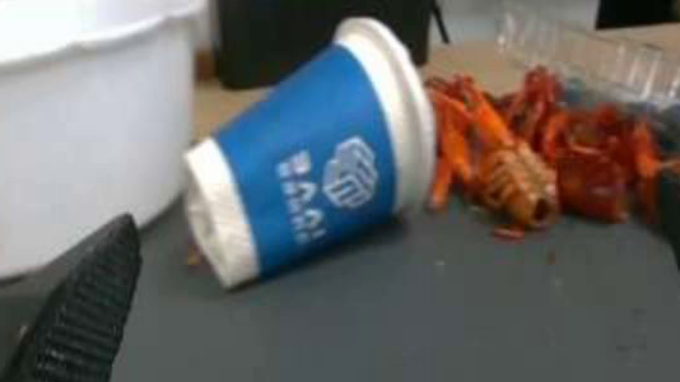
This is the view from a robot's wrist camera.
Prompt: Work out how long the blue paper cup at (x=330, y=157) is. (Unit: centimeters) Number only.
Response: 13.4

